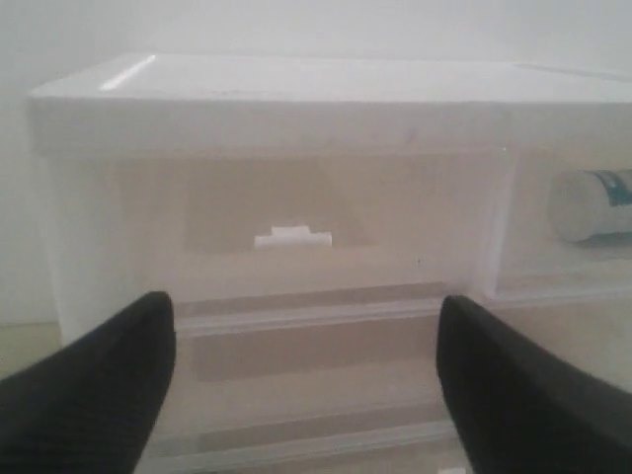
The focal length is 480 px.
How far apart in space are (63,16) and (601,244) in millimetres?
384

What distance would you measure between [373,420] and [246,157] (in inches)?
5.75

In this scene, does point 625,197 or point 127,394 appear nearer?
point 127,394

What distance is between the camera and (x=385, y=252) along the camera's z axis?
8.33 inches

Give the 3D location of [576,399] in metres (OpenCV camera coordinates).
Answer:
(0.037, 0.026, 0.069)

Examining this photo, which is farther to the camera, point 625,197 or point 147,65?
point 147,65

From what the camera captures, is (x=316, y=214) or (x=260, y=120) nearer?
(x=260, y=120)

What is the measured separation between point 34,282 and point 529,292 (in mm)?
397

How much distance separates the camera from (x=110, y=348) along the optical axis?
8.6 centimetres

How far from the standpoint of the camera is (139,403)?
90 mm

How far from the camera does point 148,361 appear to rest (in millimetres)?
94

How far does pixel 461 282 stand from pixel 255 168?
0.109 m

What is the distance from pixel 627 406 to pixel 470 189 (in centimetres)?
14.8

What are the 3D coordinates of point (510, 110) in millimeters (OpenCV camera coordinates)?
(76, -41, 189)

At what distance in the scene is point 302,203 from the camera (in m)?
0.197

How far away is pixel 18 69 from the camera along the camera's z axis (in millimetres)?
367

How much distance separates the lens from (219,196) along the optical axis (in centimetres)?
19.0

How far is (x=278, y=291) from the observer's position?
0.208m

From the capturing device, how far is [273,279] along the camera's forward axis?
206mm

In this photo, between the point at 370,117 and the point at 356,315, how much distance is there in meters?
0.088

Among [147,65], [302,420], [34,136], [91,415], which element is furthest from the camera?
[147,65]

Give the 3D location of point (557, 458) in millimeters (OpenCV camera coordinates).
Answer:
(33, 33, 67)

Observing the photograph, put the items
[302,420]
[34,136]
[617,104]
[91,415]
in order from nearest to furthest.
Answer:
[91,415] < [34,136] < [617,104] < [302,420]
